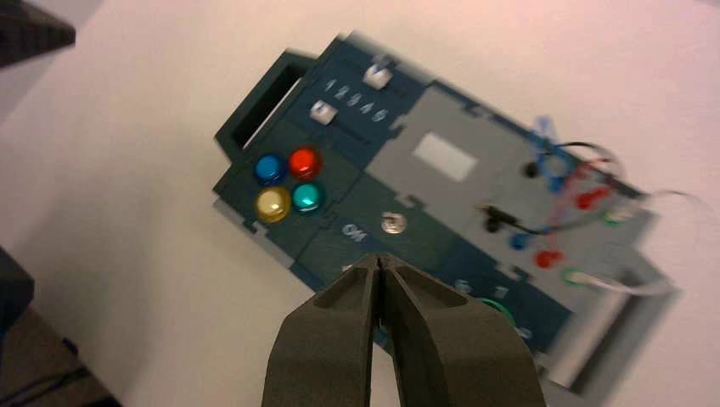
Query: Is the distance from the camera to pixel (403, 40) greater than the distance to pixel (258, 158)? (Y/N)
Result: Y
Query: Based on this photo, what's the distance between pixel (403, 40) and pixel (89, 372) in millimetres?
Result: It comes to 535 millimeters.
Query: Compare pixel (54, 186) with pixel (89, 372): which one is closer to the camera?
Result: Pixel (89, 372) is closest.
